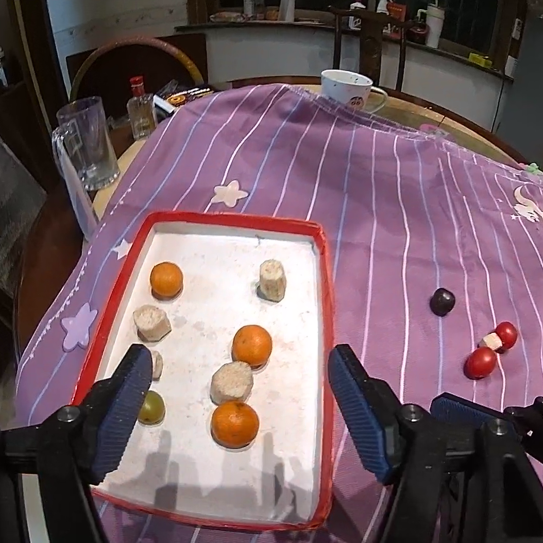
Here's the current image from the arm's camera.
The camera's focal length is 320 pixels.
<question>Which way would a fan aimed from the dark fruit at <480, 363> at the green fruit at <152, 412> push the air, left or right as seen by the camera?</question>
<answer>left</answer>
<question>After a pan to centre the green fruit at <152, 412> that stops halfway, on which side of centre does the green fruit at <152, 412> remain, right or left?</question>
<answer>left</answer>
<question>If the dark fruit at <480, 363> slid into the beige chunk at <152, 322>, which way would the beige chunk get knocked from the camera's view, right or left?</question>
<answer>left</answer>
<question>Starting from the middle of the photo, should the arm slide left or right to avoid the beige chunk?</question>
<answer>right</answer>
